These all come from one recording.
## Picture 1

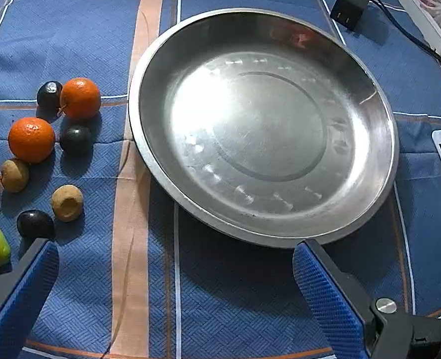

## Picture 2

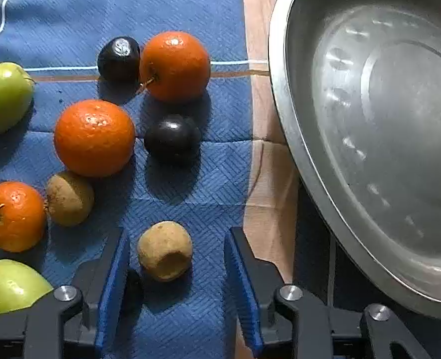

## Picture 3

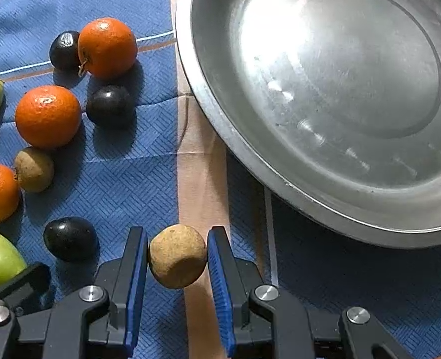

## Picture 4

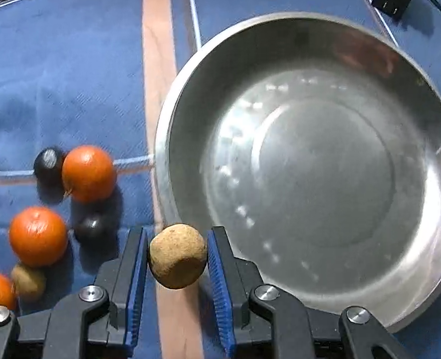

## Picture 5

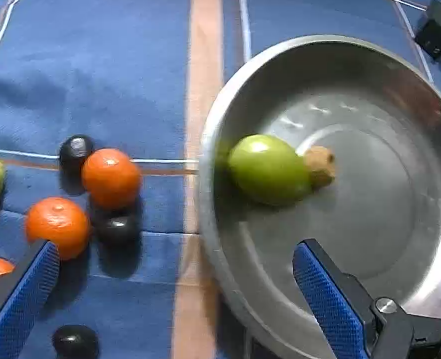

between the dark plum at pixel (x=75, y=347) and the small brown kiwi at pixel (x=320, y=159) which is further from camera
the small brown kiwi
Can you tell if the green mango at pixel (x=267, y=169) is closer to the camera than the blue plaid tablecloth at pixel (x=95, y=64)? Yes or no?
yes
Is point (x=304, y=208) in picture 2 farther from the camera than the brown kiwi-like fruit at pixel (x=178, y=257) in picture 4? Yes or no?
yes
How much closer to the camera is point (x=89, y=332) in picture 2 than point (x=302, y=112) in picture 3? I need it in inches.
3.7 inches
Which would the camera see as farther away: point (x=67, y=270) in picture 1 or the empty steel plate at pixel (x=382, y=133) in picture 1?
the empty steel plate at pixel (x=382, y=133) in picture 1
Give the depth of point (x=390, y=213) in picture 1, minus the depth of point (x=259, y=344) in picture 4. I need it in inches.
7.1 inches
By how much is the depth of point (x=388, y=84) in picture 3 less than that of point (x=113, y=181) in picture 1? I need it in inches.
2.5 inches
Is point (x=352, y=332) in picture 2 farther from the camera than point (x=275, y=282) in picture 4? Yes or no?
no
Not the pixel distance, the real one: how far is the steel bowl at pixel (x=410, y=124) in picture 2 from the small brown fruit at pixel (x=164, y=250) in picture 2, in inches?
6.1 inches
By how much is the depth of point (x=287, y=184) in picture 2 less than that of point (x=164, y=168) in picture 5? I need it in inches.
1.8 inches
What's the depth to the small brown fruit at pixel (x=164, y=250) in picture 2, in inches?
4.8 inches
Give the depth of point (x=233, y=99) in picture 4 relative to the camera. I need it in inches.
8.7 inches
